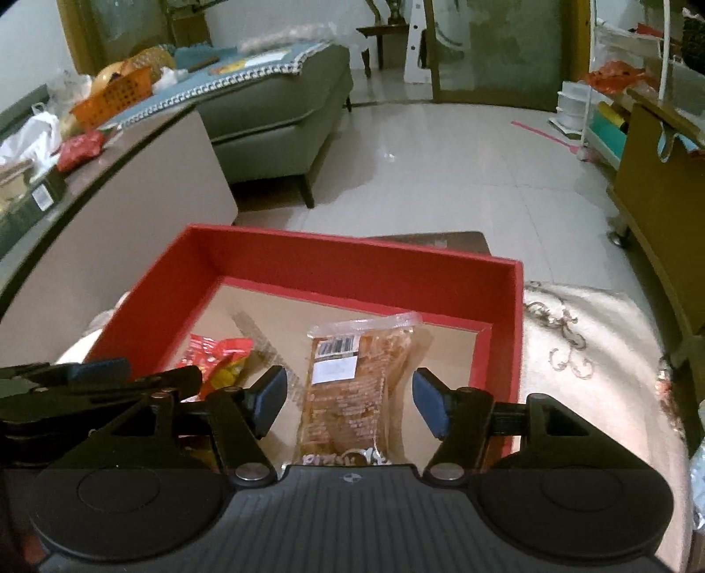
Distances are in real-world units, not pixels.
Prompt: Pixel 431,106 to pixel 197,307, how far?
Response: Roughly 60 inches

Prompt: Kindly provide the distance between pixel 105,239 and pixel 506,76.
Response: Roughly 69 inches

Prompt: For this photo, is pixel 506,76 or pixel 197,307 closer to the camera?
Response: Pixel 197,307

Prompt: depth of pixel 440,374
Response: Roughly 9 inches

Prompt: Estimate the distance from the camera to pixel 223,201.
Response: Roughly 26 inches

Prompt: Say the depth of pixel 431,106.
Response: Roughly 54 inches

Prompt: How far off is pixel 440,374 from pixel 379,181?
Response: Roughly 32 inches

